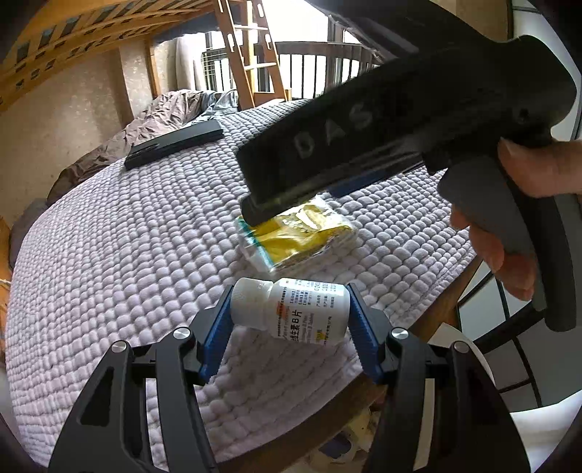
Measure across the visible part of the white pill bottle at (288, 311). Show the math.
Physical size ≈ 2.7 cm
Endpoints: (285, 339), (293, 278)
Size in pixels = sqrt((293 - 285)^2 + (339 - 278)^2) = 62 px
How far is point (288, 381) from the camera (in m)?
0.080
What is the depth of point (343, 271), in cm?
11.7
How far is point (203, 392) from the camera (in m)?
0.075
